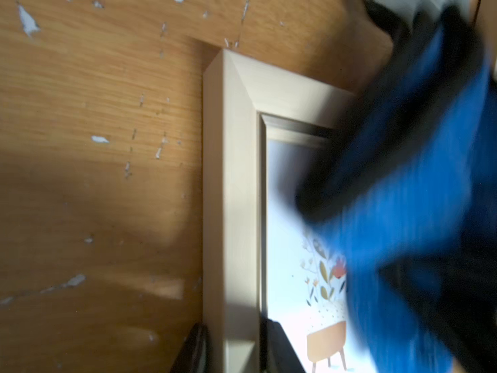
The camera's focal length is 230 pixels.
1. Relative move from jaws to the cloth at x=425, y=209?
Move the gripper 8.3 cm right, 4.2 cm up and 2.1 cm forward.
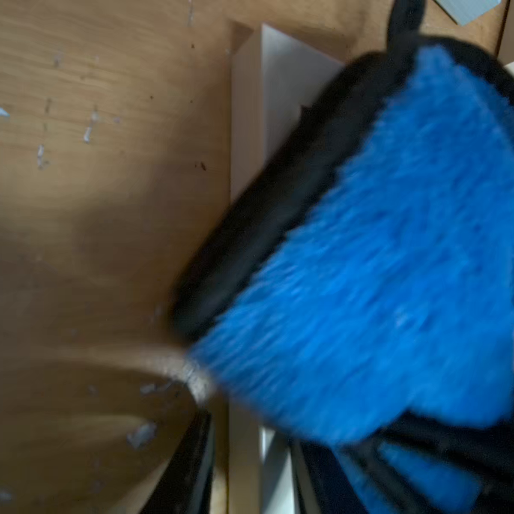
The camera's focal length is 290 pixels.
2. Relative move from jaws to the cloth at x=404, y=244?
Move the gripper 3.4 cm right, 6.3 cm up and 0.7 cm back.
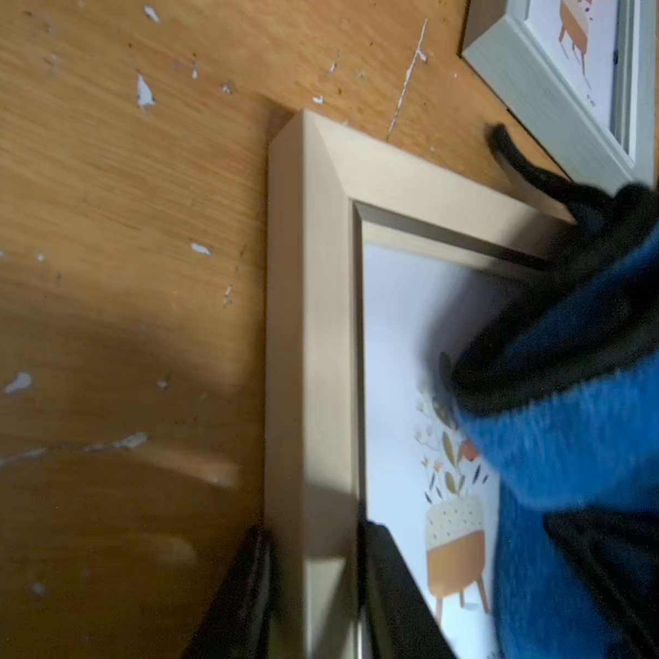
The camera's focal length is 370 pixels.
3. Relative move from jaws to the cloth at x=586, y=412?
Move the gripper 7.6 cm right, 2.4 cm up and 1.7 cm forward.
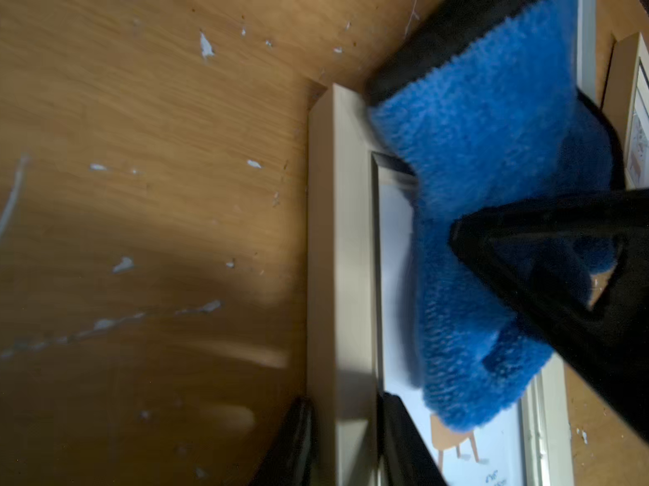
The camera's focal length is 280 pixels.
4. Relative move from jaws to the cloth at x=471, y=150?
Move the gripper 4.8 cm right, 7.2 cm up and 4.0 cm forward.
